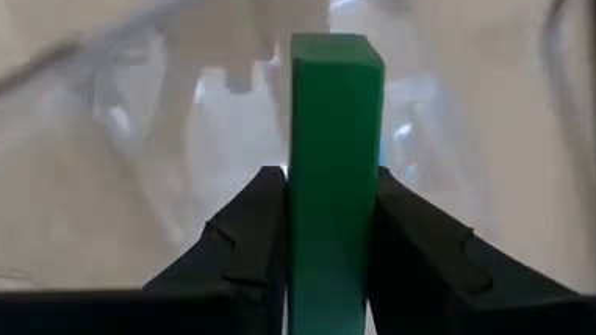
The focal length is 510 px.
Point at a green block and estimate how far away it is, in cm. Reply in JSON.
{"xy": [333, 129], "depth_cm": 8.2}
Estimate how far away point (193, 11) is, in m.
0.213
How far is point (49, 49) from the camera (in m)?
0.208
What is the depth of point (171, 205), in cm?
23.5
